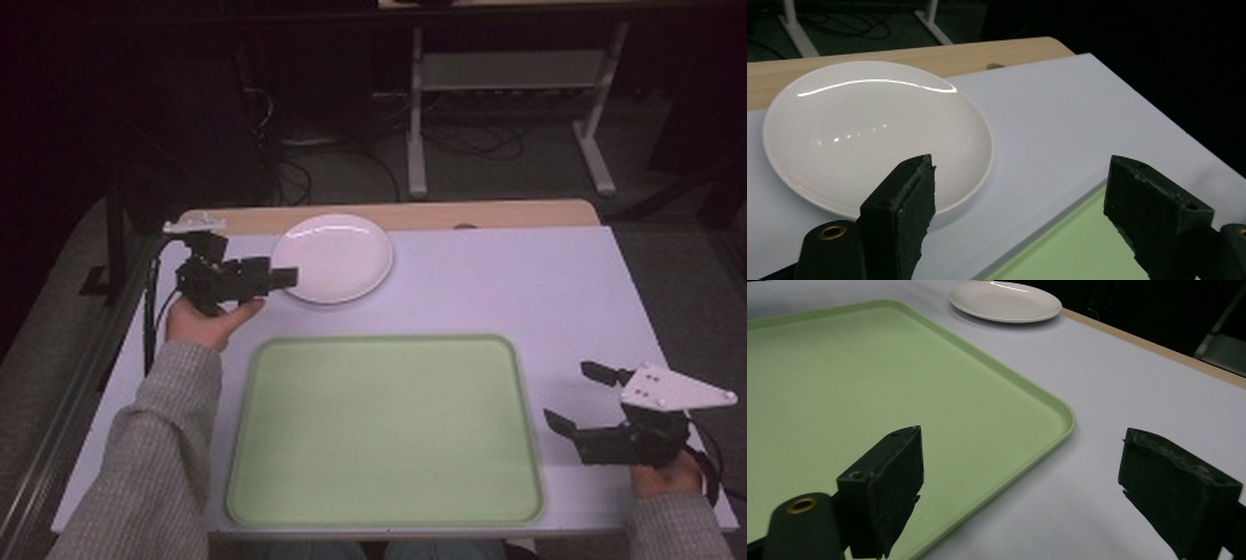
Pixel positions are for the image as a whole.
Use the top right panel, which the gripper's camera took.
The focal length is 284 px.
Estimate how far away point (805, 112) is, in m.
0.26
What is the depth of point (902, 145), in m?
0.28
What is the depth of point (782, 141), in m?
0.23
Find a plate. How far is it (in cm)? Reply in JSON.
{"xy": [876, 130], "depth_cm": 28.3}
